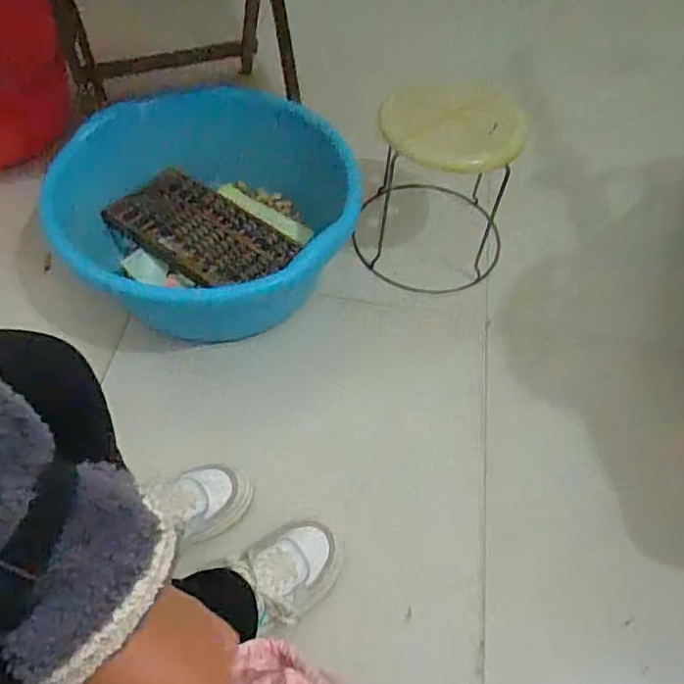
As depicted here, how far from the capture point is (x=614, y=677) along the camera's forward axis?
0.73 metres

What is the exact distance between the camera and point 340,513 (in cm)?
84.0

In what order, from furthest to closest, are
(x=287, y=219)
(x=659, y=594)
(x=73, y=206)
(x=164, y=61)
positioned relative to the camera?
1. (x=164, y=61)
2. (x=287, y=219)
3. (x=73, y=206)
4. (x=659, y=594)

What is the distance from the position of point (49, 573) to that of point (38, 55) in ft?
3.79

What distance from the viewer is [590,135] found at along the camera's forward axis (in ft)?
4.49

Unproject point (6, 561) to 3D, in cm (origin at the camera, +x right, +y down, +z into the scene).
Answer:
(-14.0, 9.1, 25.1)

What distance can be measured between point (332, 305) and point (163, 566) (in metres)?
0.80

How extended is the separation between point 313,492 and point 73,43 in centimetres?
88.7

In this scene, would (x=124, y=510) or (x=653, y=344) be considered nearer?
(x=124, y=510)

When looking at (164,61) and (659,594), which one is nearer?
(659,594)

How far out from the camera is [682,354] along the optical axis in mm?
1015

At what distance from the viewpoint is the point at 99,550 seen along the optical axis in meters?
0.27

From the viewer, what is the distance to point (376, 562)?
794mm

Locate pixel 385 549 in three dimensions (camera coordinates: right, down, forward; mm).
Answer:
(58, 276, 804)

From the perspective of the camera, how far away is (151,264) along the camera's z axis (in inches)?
40.00

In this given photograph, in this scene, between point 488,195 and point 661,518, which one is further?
point 488,195

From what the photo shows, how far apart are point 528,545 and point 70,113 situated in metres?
1.17

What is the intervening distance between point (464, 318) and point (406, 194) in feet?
0.99

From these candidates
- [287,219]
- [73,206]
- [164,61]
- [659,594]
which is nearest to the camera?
[659,594]

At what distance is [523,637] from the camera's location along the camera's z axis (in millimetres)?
746

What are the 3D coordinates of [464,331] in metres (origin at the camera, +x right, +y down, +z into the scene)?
(0.209, -0.017, 1.027)

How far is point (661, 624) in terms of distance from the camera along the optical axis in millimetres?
774

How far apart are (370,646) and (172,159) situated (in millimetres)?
905
